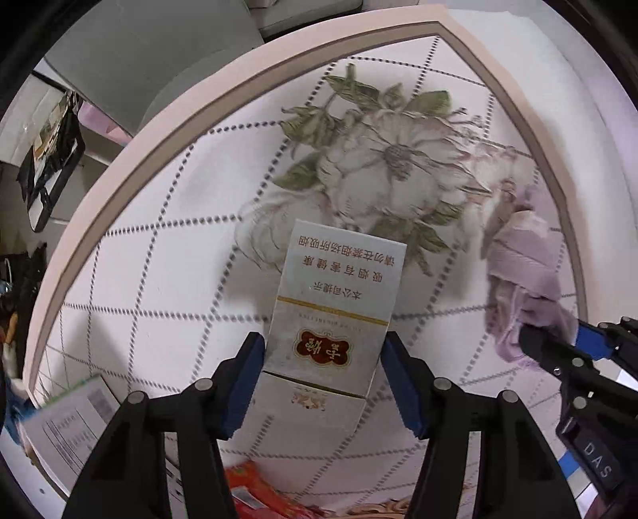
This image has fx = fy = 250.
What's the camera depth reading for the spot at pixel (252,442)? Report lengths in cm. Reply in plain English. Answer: The depth of the spot at pixel (252,442) is 12.4 cm.
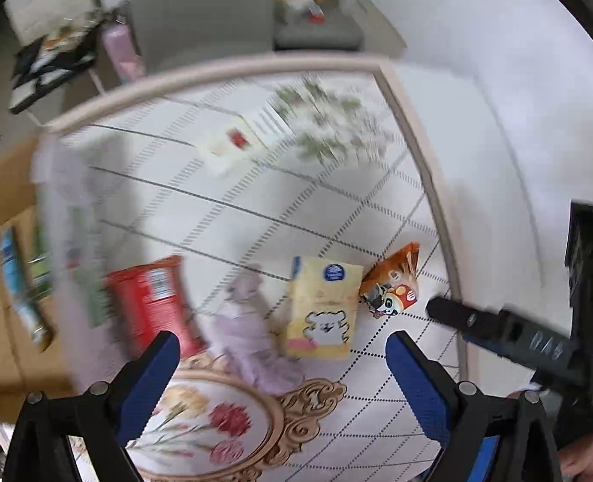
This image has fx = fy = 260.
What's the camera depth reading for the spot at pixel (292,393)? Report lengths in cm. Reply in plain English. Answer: The depth of the spot at pixel (292,393) is 26.2 cm.
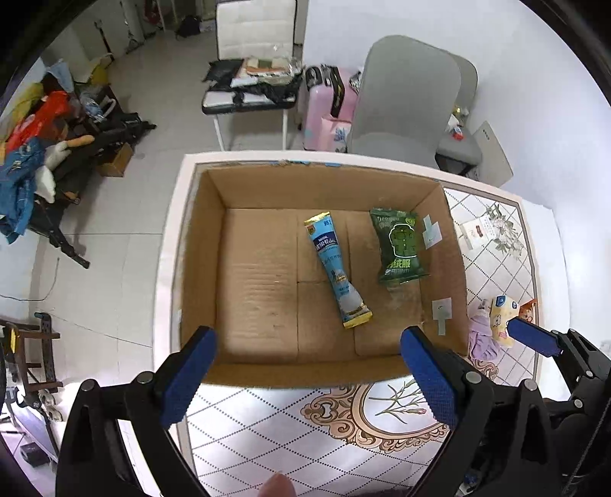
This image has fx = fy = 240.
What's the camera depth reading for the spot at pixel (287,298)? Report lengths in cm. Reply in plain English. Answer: The depth of the spot at pixel (287,298) is 33.8 cm.
